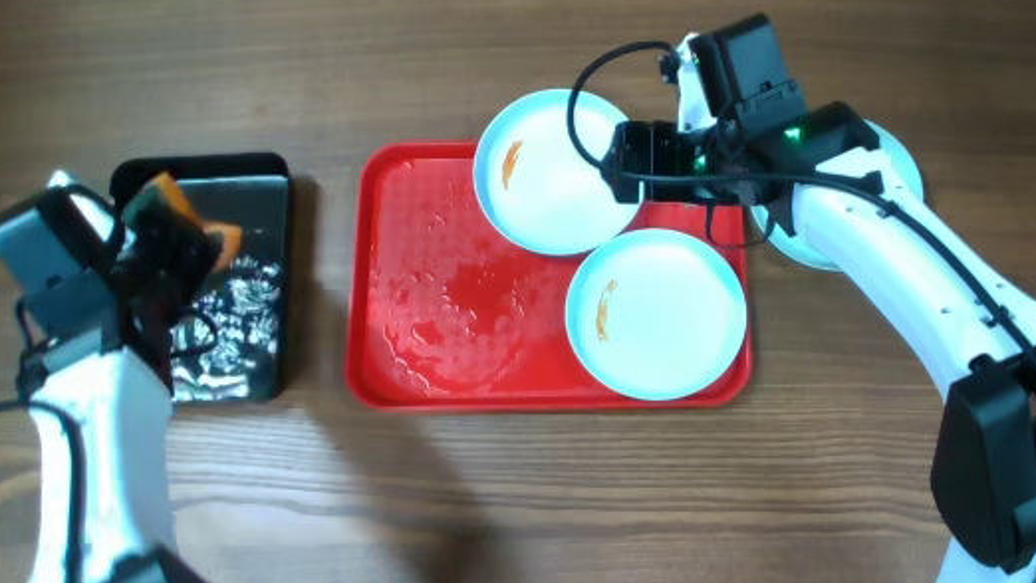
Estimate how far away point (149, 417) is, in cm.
53.8
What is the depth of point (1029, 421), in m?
0.451
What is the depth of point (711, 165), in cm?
70.4
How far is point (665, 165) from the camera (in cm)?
74.0
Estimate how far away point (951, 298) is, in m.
0.491
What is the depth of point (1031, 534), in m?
0.479
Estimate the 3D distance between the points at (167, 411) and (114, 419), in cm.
6.3
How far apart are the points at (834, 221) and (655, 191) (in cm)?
21.3
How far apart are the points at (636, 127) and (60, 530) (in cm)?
49.4
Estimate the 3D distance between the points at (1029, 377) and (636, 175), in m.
0.369
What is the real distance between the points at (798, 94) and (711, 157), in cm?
9.0
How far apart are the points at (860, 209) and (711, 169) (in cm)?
18.7
